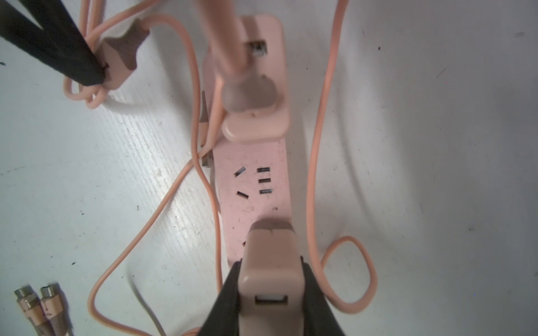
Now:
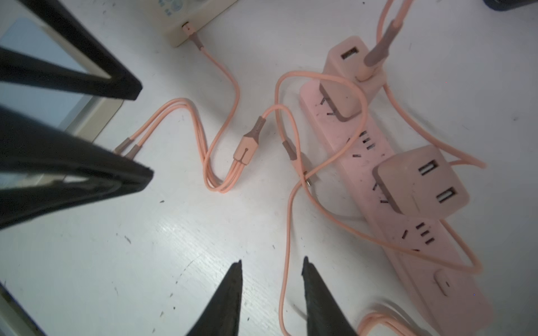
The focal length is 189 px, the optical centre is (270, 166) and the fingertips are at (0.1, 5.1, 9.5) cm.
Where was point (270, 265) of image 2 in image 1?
[122, 223]
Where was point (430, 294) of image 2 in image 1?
out of view
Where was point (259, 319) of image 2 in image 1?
[84, 269]
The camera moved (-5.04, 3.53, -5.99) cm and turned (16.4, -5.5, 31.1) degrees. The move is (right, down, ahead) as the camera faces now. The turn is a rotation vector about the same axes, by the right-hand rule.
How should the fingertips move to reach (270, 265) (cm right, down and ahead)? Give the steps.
Same point in image 1: (122, 223)
Lens distortion: small
With the camera's turn undone = (122, 223) rotated by (-16.4, 5.5, -31.1) degrees = (194, 359)
Shift in y = 359 - 265 = 94 px
Pixels from centre = 359 - 166 = 193 px
Depth = (focal length * move down - pixels from centre * move ahead) / shift = (189 * 3.53 - 193 * (-5.99)) / 94 = (667.17 - (-1156.07)) / 94 = 1823.24 / 94 = 19.4 cm
Right of the camera: about 0.0 cm
Down from the camera: about 9.5 cm
From the fingertips = (right, down, depth) - fingertips = (0.0, 9.5, 19.4) - (0.1, 5.1, 9.5) = (-0.1, 4.4, 9.9) cm
Is that point where the fingertips would close? no
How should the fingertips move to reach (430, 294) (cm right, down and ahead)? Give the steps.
Same point in image 1: out of view, so can't triangulate
Depth: about 15.0 cm
Right of the camera: about 12.7 cm
Down from the camera: about 9.5 cm
From the fingertips = (right, down, depth) - fingertips = (12.7, 9.5, 15.0) - (0.1, 5.1, 9.5) = (12.6, 4.4, 5.5) cm
Is that point where the fingertips would close? no
